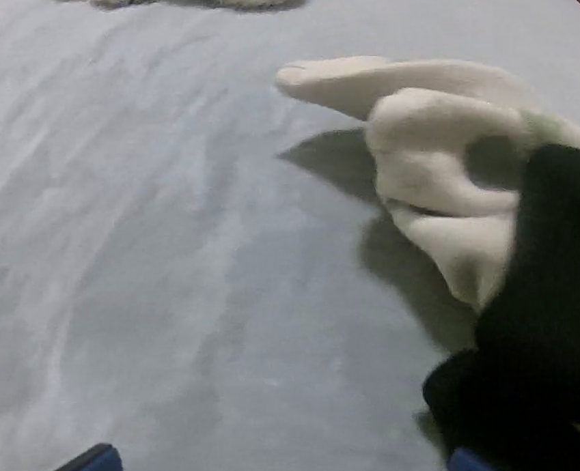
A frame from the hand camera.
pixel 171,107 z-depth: 28.4 centimeters
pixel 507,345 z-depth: 12.1 centimeters
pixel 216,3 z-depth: 42.5 centimeters
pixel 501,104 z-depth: 18.7 centimeters
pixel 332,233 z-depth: 22.0 centimeters
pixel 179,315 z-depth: 18.1 centimeters
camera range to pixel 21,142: 25.3 centimeters
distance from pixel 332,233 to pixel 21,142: 17.6 centimeters
